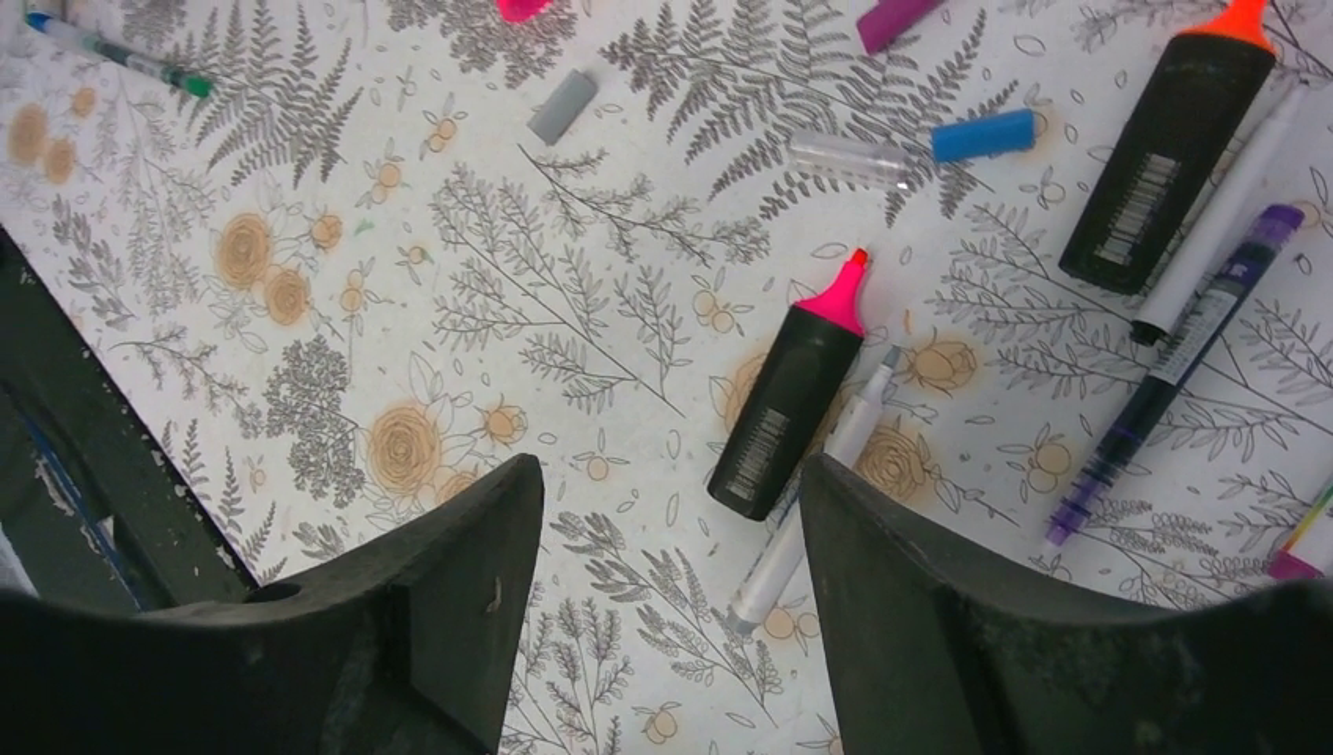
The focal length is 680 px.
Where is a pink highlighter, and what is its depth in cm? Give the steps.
Location: (816, 345)
Edges: (737, 510), (862, 250)
Apparent size = √((862 - 737)² + (510 - 250)²) = 288 px
True size ≈ 9.9 cm
Distance from the camera = focal length · true size / apparent size = 680 · 9.9 / 288 = 23.4 cm
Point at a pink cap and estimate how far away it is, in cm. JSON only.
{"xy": [876, 40], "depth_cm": 23.5}
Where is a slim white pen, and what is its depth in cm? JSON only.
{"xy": [1201, 252], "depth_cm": 19.6}
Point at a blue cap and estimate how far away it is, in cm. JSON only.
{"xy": [992, 134], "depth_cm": 21.9}
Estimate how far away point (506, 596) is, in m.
0.118
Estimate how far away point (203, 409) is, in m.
0.352
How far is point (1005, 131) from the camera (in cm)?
21.7
